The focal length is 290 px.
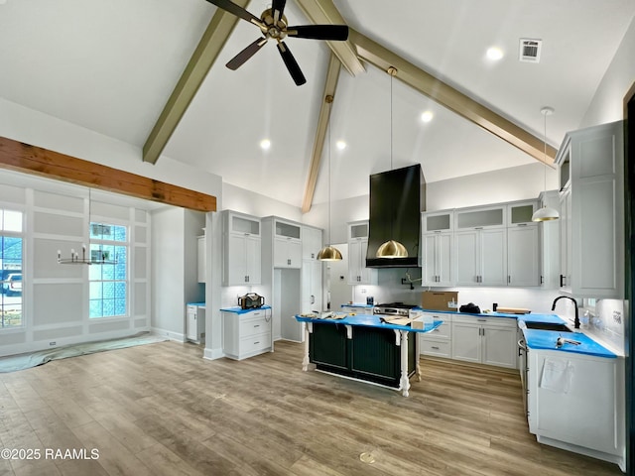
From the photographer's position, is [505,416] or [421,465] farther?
[505,416]

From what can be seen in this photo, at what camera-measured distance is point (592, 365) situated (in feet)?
8.25

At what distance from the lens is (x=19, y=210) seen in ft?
19.9

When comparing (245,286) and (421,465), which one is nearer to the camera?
(421,465)

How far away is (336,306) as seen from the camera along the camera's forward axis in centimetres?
776

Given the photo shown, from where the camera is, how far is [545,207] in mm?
3701

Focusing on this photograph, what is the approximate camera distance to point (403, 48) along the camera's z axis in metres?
3.83

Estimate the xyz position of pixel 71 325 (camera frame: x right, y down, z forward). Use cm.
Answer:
(-554, 198, 661)

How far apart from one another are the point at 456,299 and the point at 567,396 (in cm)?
268

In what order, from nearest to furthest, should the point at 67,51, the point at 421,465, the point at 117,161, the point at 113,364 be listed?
1. the point at 421,465
2. the point at 67,51
3. the point at 117,161
4. the point at 113,364

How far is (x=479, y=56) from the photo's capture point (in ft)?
10.9

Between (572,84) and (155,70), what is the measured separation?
196 inches

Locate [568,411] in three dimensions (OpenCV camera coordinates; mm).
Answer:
(2227, 1539, 2604)

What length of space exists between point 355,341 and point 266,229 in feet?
10.4

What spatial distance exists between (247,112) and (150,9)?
6.18 ft

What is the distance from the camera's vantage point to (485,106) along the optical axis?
14.0 ft

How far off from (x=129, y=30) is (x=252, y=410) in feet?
14.9

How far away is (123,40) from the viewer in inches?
131

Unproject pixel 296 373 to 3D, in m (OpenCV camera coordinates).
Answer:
(-0.34, 2.15, 4.66)

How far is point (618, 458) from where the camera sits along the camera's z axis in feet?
7.99

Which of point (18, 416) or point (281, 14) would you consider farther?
point (18, 416)

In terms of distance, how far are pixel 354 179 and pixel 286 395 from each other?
4748mm

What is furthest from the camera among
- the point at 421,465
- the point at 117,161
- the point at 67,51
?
the point at 117,161
